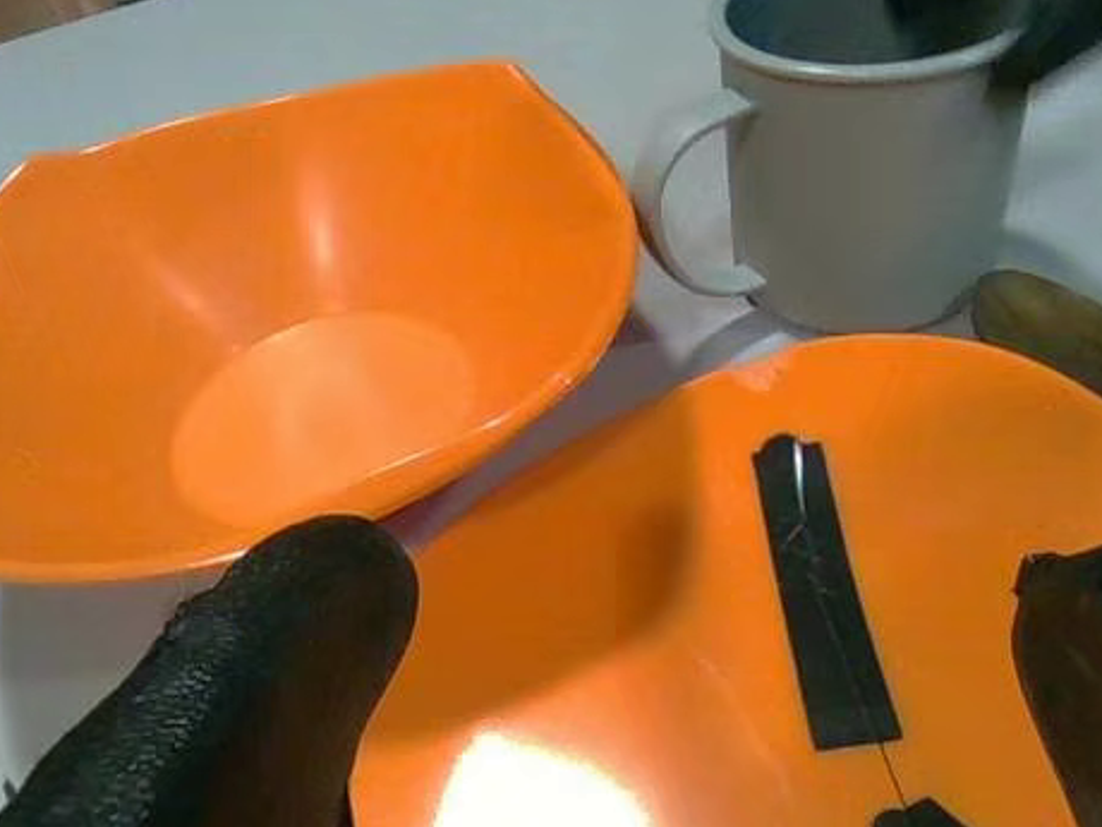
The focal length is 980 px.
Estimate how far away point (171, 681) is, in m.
0.065
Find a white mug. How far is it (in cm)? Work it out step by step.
Location: (873, 137)
Opposite edges: (698, 100), (1011, 158)
Span in pixels = sqrt((1011 - 698)^2 + (158 - 100)^2) = 318 px
True span: about 8.0 cm
Depth = focal length * true span / span in pixels = 980 * 8.0 / 318 = 24.7 cm
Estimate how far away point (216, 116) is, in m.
0.294
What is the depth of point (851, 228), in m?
0.249
